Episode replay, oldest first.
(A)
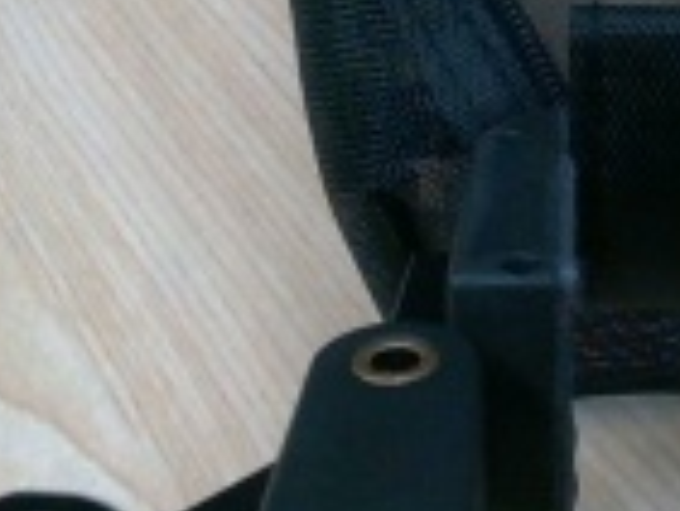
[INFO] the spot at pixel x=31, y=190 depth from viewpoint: 8.0 inches
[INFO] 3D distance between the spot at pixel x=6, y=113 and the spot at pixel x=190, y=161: 1.6 inches
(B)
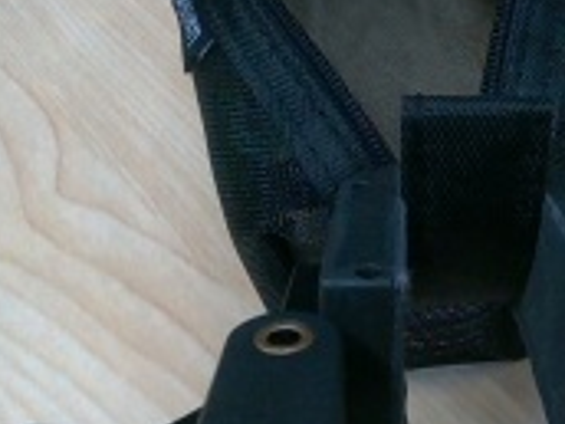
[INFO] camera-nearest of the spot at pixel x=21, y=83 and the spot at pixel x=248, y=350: The spot at pixel x=248, y=350
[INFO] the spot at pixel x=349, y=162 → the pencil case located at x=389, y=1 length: 5.3 inches
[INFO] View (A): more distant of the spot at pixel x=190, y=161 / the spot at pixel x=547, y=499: The spot at pixel x=190, y=161
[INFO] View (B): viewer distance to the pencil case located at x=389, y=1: 8.6 inches
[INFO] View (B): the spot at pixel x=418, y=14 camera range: 8.4 inches
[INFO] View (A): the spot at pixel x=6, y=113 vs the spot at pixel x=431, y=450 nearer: The spot at pixel x=431, y=450
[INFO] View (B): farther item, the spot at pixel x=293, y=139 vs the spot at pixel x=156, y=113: The spot at pixel x=156, y=113
